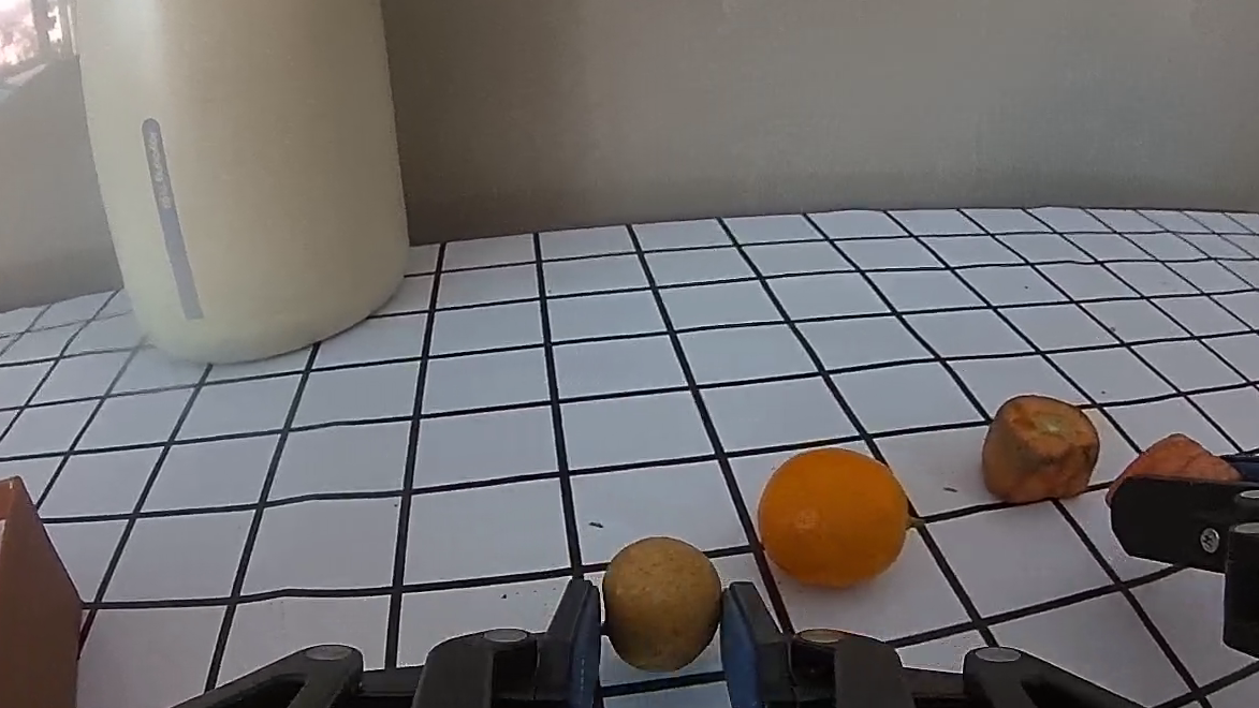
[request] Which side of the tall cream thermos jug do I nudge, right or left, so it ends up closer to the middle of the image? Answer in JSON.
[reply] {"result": "left"}
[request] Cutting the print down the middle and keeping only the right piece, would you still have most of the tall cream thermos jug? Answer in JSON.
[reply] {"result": "no"}
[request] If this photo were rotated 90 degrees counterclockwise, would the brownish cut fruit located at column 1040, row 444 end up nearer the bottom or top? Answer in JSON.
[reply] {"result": "top"}
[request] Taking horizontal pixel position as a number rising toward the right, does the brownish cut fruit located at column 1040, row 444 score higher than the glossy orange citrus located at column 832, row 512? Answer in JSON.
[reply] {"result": "yes"}
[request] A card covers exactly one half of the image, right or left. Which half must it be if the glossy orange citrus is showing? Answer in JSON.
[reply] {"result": "left"}
